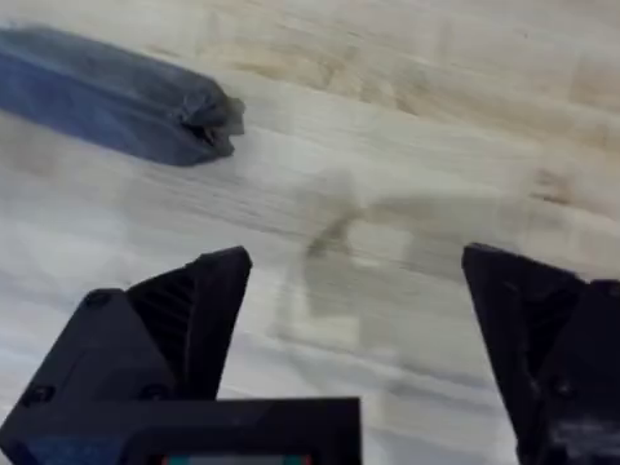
farther one between the bag seen at (91,89) and the spot at pixel (441,354):
The spot at pixel (441,354).
dist the bag seen at (91,89) to the spot at pixel (16,149):
0.148 metres.
depth at the spot at pixel (16,149):
0.449 metres.
distance camera to the spot at pixel (103,141):
0.416 metres.
